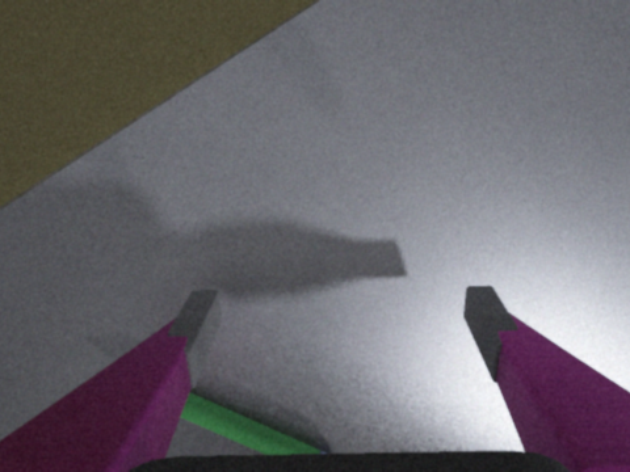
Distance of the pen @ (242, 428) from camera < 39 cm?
yes
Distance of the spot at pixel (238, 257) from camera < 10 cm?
no
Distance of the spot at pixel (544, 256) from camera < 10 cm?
no
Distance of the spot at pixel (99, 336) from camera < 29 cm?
yes
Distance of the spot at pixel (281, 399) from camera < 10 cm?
no
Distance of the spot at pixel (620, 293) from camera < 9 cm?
no
